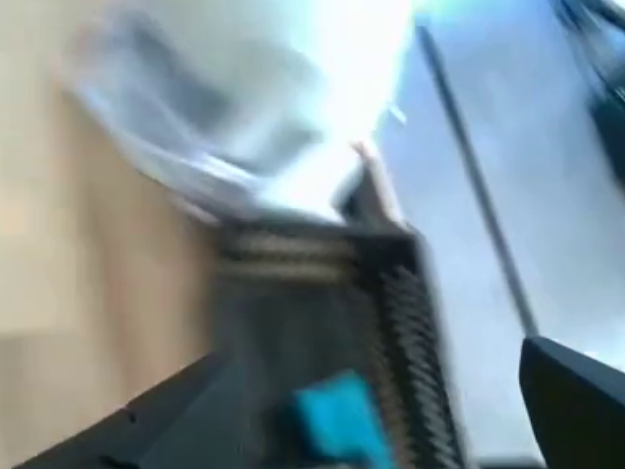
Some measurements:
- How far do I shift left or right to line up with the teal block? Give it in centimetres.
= 1.4 left
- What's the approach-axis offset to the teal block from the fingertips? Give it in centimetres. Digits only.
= 10.1
